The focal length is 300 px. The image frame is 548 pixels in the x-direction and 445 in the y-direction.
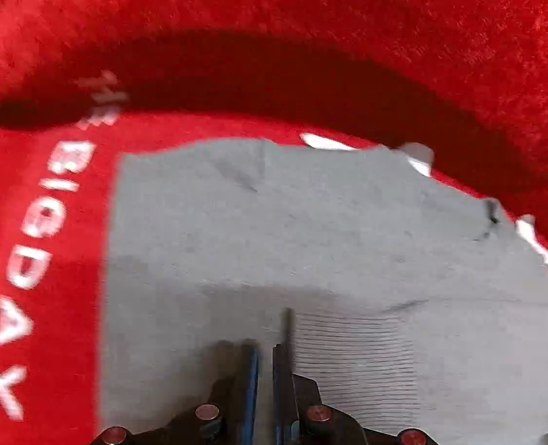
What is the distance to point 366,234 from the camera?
0.17 metres

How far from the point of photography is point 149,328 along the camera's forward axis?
127 mm

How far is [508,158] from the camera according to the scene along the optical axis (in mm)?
189

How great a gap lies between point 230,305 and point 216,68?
14.0 centimetres

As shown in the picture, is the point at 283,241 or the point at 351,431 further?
the point at 283,241

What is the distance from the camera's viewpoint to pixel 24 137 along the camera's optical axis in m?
0.18

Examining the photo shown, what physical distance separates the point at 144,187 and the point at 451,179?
0.24 metres

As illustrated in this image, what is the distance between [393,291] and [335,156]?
0.09 meters

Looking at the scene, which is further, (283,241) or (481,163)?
(481,163)

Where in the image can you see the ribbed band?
(353,358)

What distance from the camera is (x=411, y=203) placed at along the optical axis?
0.581 feet

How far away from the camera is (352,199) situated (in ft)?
0.57

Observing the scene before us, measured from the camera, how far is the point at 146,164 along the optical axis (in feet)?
0.54

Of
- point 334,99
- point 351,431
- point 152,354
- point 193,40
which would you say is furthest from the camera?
point 334,99

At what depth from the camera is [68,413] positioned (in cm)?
10.0

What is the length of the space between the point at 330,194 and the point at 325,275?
1.93 inches

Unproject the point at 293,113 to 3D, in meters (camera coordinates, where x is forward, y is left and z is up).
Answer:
(0.204, -0.014, 0.078)

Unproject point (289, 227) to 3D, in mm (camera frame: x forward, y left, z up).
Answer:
(161, -8, -3)
